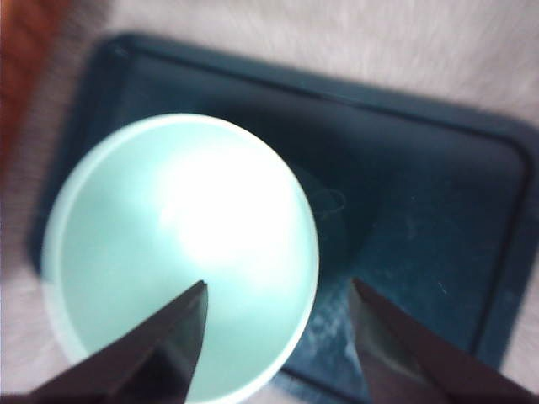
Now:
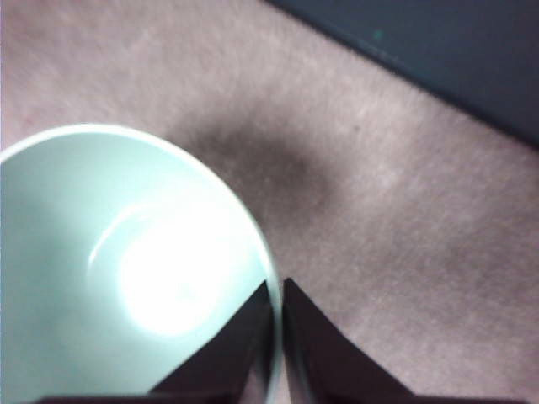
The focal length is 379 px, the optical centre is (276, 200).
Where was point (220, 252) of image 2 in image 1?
out of view
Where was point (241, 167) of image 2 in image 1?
out of view
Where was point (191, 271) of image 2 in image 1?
out of view
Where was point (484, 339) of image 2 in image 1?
out of view
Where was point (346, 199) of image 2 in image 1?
out of view
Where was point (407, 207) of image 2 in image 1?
out of view
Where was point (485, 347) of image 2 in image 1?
out of view
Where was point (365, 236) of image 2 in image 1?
out of view
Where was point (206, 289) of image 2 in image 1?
out of view
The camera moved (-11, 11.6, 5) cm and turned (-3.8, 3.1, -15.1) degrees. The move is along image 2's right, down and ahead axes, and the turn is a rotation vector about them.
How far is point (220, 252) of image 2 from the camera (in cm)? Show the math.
Same point in image 1: out of view, so can't triangulate
Depth ≈ 16.1 cm
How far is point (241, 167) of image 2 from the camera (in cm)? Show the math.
Same point in image 1: out of view, so can't triangulate
Depth ≈ 17.2 cm
